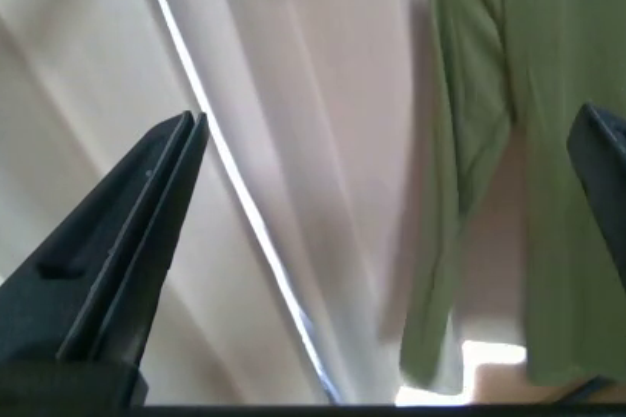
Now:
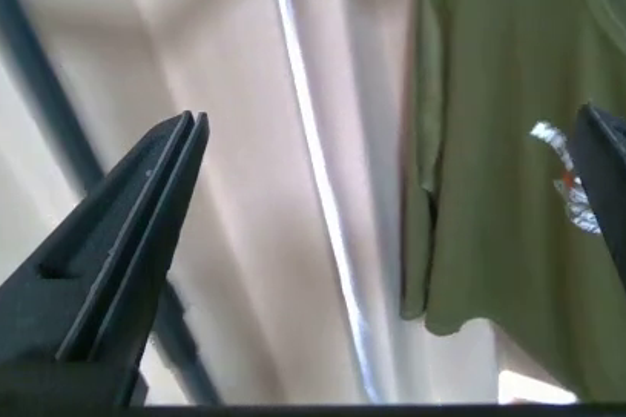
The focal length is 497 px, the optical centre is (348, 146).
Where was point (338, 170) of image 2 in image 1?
[253, 166]
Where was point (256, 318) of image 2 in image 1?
[199, 325]
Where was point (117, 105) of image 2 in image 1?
out of view
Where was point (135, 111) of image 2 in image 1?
[7, 126]
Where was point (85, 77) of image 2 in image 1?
out of view
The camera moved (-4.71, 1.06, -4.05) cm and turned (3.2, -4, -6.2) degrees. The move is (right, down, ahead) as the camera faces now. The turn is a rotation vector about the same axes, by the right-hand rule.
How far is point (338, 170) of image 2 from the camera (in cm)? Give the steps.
Same point in image 1: (253, 166)
Lens distortion: small
Without the rotation = (253, 166) rotated by (-3.2, 4, 6.2) degrees = (285, 185)
Disparity in x = 285 - 338 = -53 px
Pixels from centre = 285 - 348 = -63 px
Depth = (focal length × move right - pixels from centre × move ahead) / disparity = (497 × (-4.71) - (-63) × (-4.05)) / (-53) = (-2340.87 - 255.15) / (-53) = -2596.02 / (-53) = 49.0 cm
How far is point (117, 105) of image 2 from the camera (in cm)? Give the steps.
Same point in image 1: out of view, so can't triangulate
Depth ≈ 43.0 cm
